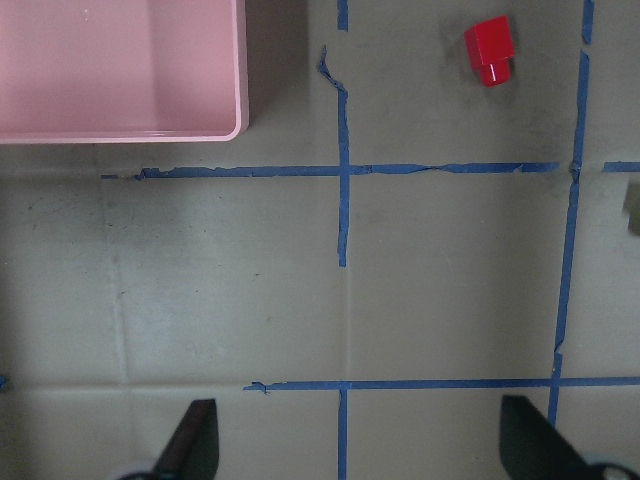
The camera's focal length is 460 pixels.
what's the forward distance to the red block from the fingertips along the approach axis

28.2 cm

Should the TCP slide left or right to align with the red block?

Right

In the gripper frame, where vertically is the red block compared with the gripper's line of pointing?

21.2 cm up

